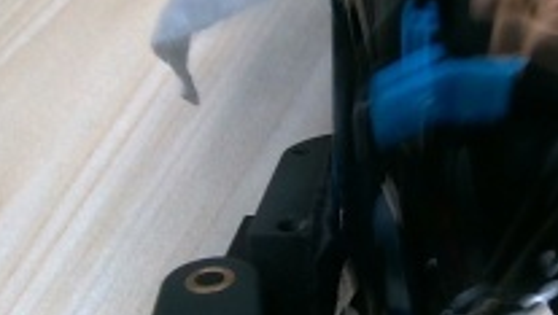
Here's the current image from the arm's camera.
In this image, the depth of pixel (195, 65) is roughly 16.1 cm.
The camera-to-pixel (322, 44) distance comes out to 15.7 cm.
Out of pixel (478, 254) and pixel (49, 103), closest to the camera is pixel (478, 254).
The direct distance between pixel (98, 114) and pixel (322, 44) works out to 6.0 cm.
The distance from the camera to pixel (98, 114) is 16.0 cm.
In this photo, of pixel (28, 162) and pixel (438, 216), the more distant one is pixel (28, 162).
